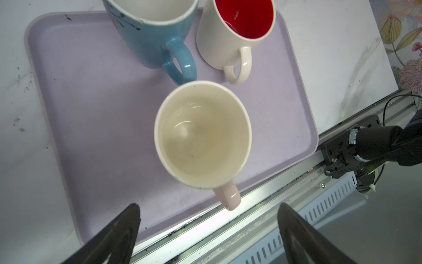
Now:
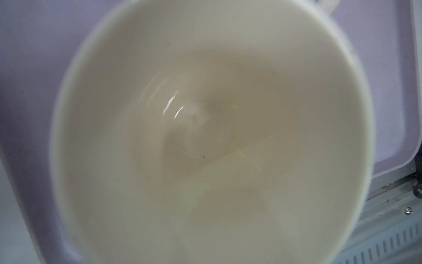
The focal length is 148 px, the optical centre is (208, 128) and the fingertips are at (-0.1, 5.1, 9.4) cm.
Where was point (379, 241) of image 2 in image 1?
[310, 209]
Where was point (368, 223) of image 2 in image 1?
[301, 196]
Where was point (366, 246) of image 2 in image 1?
[303, 213]
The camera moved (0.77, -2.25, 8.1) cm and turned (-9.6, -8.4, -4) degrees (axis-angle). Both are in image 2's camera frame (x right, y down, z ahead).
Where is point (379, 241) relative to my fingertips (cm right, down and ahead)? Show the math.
Match in image 1: (310, 209)
Lens distortion: small
With the camera's turn undone = (310, 209) rotated by (9.6, 8.4, 4) degrees = (330, 194)
Parallax in x = 330 - 379 = -49 px
Pixels from centre = 330 - 208 = 122 px
Depth = (focal length * move right - pixels from centre * move ahead) / parallax = (148 * 0.77 - 122 * 8.1) / (-49) = (113.96 - 988.2) / (-49) = -874.24 / (-49) = 17.8 cm
Right of the camera ~ 20.5 cm
Down from the camera ~ 12.7 cm
Offset = (right, down, depth) - fingertips = (20.5, 12.7, 17.8) - (-0.1, 5.1, 9.4) = (20.6, 7.6, 8.4) cm
Between the fingers? no
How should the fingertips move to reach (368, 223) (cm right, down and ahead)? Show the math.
Match in image 1: (301, 196)
Lens distortion: small
With the camera's turn undone = (301, 196) rotated by (9.6, 8.4, 4) degrees = (322, 180)
Parallax in x = 322 - 368 = -46 px
Pixels from centre = 322 - 208 = 114 px
Depth = (focal length * move right - pixels from centre * move ahead) / parallax = (148 * 0.77 - 114 * 8.1) / (-46) = (113.96 - 923.4) / (-46) = -809.44 / (-46) = 17.6 cm
Right of the camera ~ 19.1 cm
Down from the camera ~ 10.5 cm
Offset = (right, down, depth) - fingertips = (19.1, 10.5, 17.6) - (-0.1, 5.1, 9.4) = (19.2, 5.4, 8.2) cm
Between the fingers? no
